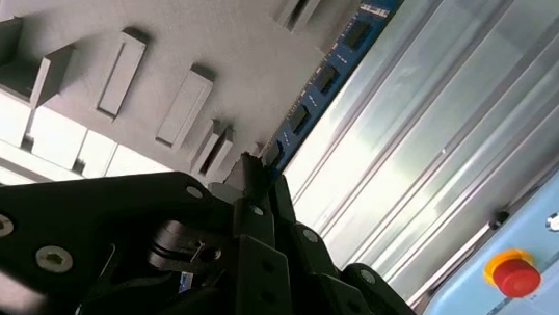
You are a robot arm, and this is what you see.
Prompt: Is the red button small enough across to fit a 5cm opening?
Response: Yes.

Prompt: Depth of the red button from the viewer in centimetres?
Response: 30

